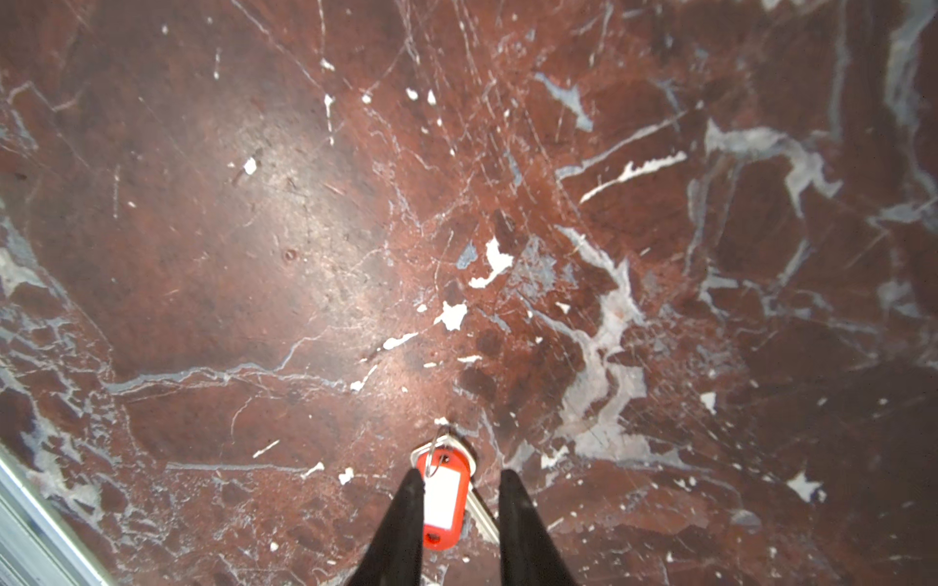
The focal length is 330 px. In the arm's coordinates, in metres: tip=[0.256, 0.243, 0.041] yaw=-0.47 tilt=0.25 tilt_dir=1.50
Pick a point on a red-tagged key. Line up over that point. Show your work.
Red-tagged key: pixel (442, 499)
Spot straight below the gripper: (461, 413)
Gap right in the image ≈ -0.007 m
Gap up in the image ≈ -0.035 m
Image right, in the arm's axes = (cos(yaw), sin(yaw)) = (cos(-0.47), sin(-0.47)) = (0.892, -0.453)
Image up, in the arm's axes = (-sin(yaw), cos(yaw)) = (0.453, 0.892)
Move = gap right × image right + gap up × image up = -0.007 × (0.892, -0.453) + (-0.035) × (0.453, 0.892) = (-0.022, -0.028) m
New position = tip + move = (0.256, 0.243) + (-0.022, -0.028) = (0.234, 0.215) m
Length of the move = √((-0.022)² + (-0.028)²) = 0.036 m
Already lined up (within 0.02 m)? 0.036 ≥ 0.02, so no
